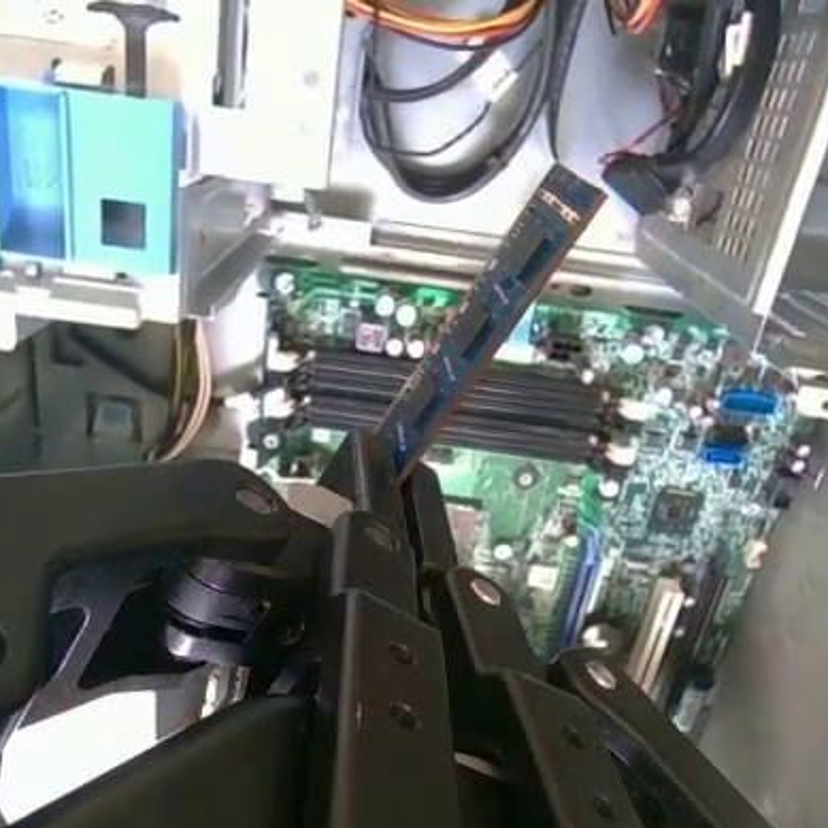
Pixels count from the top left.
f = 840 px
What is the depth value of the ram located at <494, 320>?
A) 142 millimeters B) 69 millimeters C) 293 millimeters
A) 142 millimeters
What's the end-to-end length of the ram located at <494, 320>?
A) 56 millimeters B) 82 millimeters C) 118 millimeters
A) 56 millimeters
